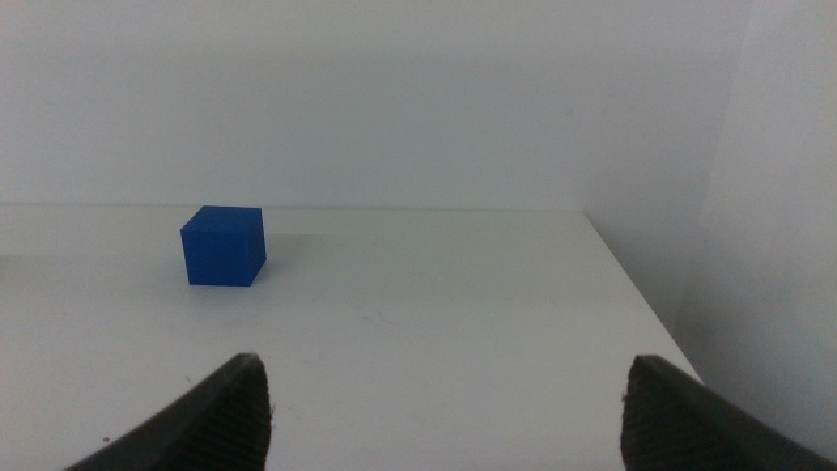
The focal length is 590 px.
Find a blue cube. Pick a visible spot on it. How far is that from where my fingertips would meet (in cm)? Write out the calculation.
Where the fingertips would meet: at (446, 398), depth ≈ 11.9 cm
Blue cube: at (222, 234), depth ≈ 47.6 cm
Forward = object depth - fingertip depth = 47.6 - 11.9 = 35.7 cm
Right of the fingertips ≈ -15.8 cm
Down from the fingertips ≈ -3.5 cm
Distance = √(forward² + right² + down²) = √(35.7² + (-15.8)² + (-3.5)²) = 39.2 cm
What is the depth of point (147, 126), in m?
0.623
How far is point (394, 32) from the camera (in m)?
0.584
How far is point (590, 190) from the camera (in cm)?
66.2
